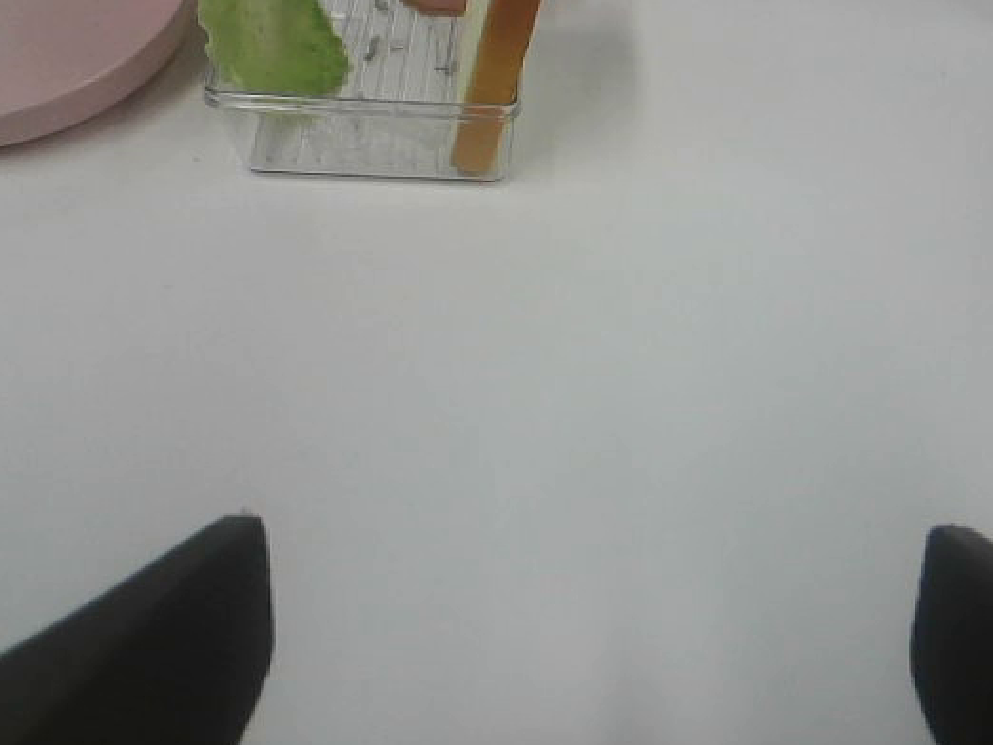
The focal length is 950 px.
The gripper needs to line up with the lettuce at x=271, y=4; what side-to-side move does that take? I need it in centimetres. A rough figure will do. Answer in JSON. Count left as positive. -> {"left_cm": 15}
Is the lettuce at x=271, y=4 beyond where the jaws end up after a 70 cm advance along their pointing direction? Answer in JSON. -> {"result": false}
